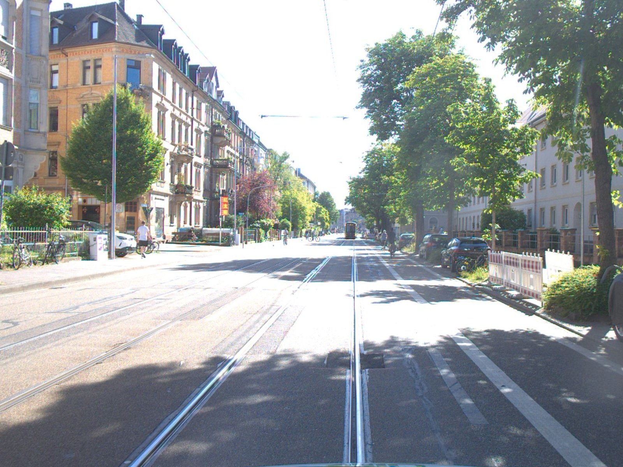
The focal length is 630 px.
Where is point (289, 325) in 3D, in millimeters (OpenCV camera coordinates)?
(-351, 1434, 10284)

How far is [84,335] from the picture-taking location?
30.4 feet

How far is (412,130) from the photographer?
32.9 m

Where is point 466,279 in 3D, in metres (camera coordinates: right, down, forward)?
(5.44, 1.55, 21.91)

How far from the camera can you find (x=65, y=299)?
1416cm

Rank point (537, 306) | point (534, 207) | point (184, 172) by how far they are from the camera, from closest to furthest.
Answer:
1. point (537, 306)
2. point (534, 207)
3. point (184, 172)

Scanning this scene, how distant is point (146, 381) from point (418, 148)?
26917 mm

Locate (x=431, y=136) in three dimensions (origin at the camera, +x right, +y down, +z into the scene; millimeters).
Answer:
(6086, -4712, 31623)

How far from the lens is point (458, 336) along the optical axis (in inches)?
370

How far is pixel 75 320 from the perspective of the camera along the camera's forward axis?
1075 cm

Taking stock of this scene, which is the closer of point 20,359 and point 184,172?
point 20,359

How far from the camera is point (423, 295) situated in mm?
15489

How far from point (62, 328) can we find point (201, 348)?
118 inches

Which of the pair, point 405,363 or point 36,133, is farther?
point 36,133

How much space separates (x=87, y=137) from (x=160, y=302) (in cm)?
2621

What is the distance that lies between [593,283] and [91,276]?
15106 millimetres

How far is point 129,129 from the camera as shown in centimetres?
3749

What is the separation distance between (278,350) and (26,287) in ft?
35.4

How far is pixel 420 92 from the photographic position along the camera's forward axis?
32534 mm

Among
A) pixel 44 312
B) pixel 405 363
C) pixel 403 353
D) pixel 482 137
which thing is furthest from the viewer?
pixel 482 137

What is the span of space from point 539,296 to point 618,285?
16.5 feet

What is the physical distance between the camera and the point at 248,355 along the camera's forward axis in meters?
8.11

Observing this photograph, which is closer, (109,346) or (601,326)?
(109,346)
